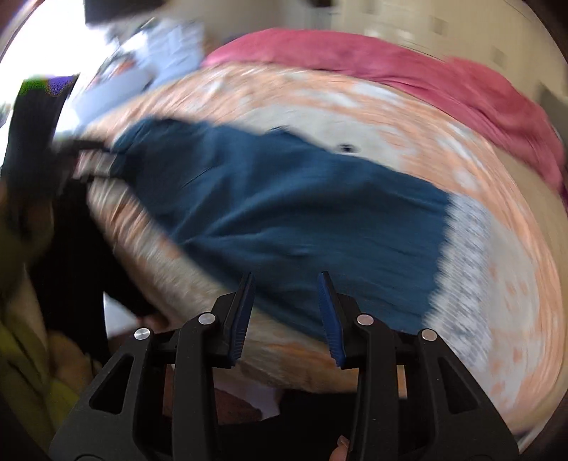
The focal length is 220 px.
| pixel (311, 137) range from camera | 32.5 centimeters |
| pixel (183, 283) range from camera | 19.1 centimeters |
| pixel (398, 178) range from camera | 21.8 centimeters |
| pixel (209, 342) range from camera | 6.7 centimeters |
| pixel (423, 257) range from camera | 16.8 centimeters |
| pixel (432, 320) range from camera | 13.0 centimeters |
